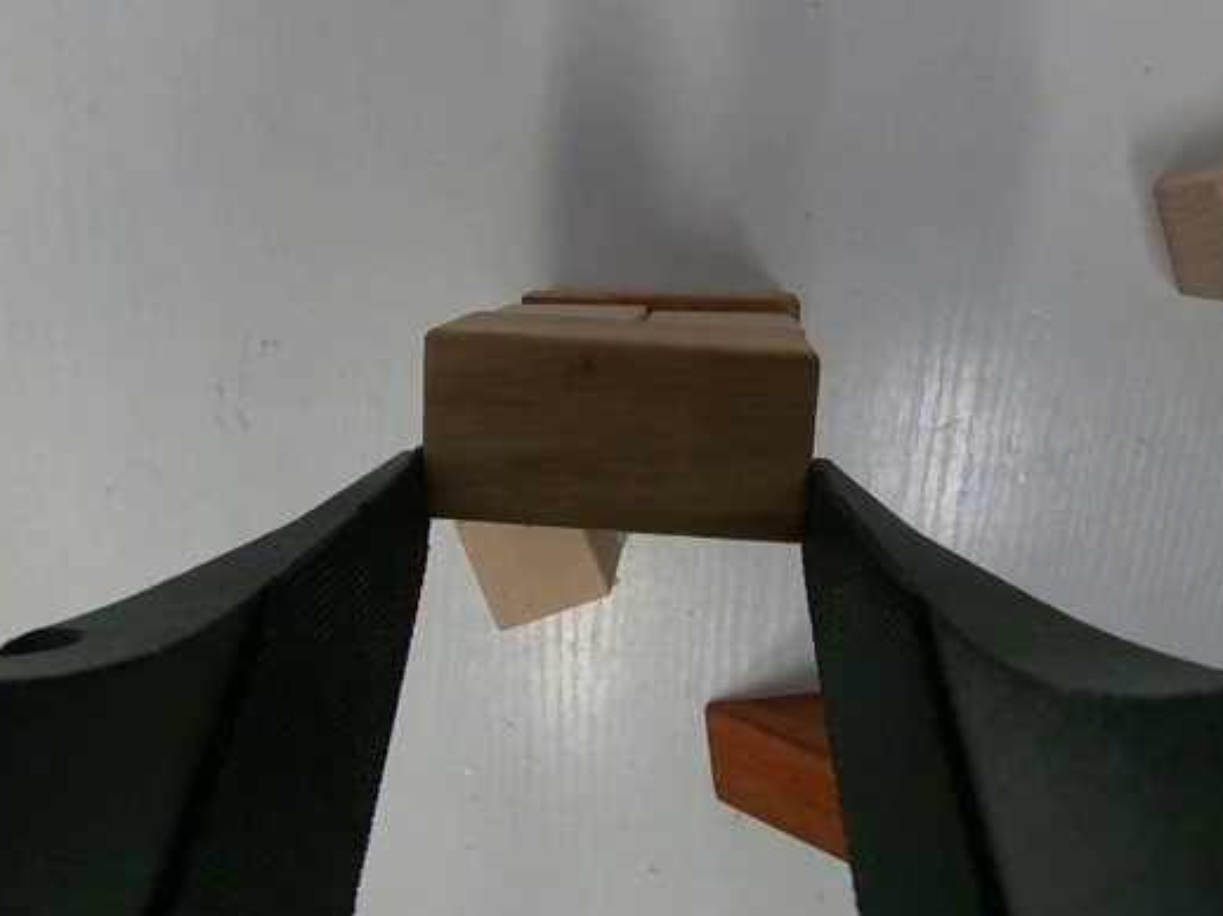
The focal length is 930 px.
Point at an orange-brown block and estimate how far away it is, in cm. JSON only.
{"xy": [777, 766], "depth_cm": 24.1}
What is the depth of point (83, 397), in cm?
25.4
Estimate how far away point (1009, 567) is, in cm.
24.7
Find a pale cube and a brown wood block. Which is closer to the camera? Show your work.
Pale cube: at (537, 567), depth ≈ 22.2 cm
Brown wood block: at (619, 426), depth ≈ 14.0 cm
Compare the depths: 14.0 < 22.2
Answer: brown wood block
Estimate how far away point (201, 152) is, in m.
0.24
